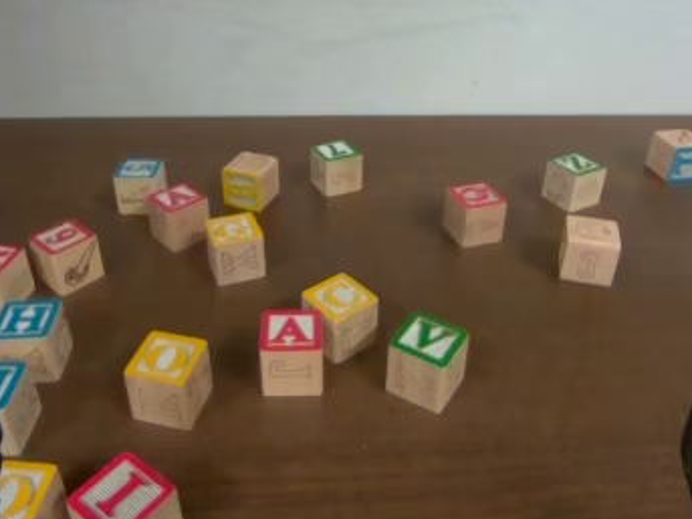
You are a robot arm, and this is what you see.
1. Tell me whether the jaws would still fall short of the yellow-faced cube at (251, 174) once pushed 200 mm along their axis.
yes
2. The red-faced cube at (67, 249) sideways from the fingers: how far?
Should be 149 mm to the left.
3. My fingers vs the yellow-faced cube at (251, 174): how far apart, left to right?
Roughly 50 mm to the left for the yellow-faced cube at (251, 174).
4. How far is the red-faced cube at (67, 249) beyond where the jaws currently end, along the gripper axis?
Roughly 261 mm.
